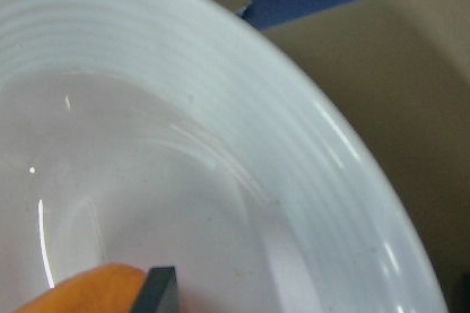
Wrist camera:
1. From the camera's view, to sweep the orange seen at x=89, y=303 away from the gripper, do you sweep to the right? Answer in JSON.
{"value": "no"}
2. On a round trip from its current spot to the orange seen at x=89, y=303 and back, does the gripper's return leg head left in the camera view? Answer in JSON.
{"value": "no"}
